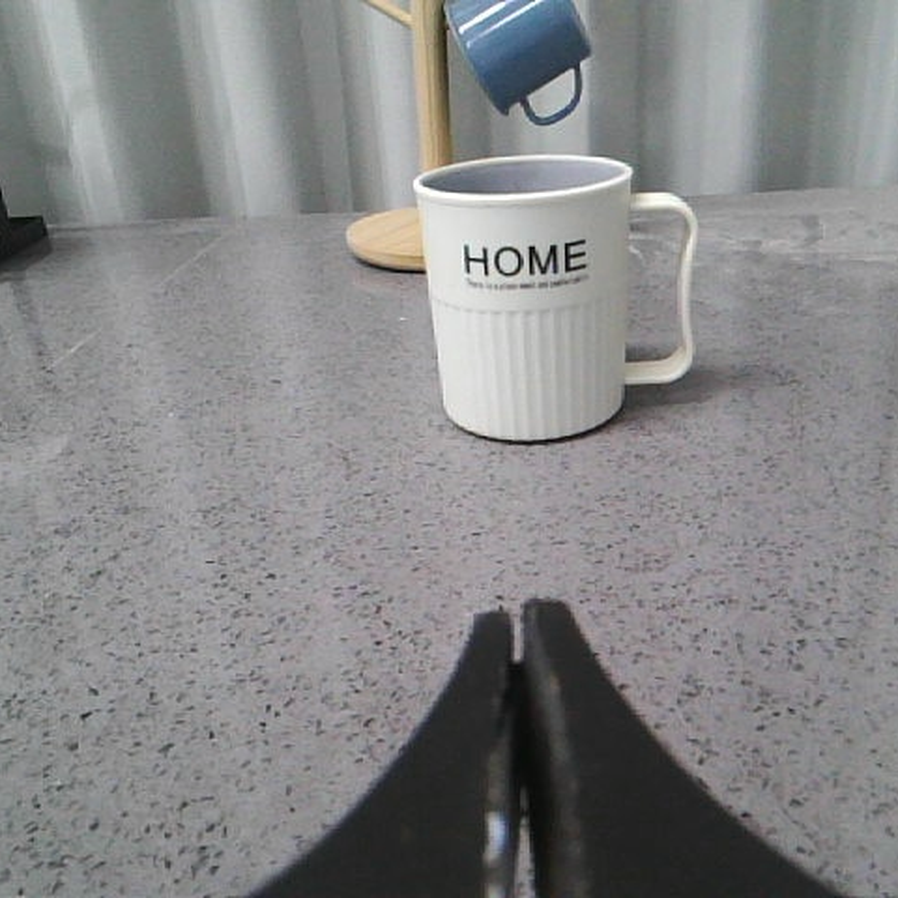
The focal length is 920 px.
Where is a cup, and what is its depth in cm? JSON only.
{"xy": [526, 232], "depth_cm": 32.0}
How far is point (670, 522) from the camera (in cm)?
30.1
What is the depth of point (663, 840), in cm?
6.6
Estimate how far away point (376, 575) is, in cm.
28.2
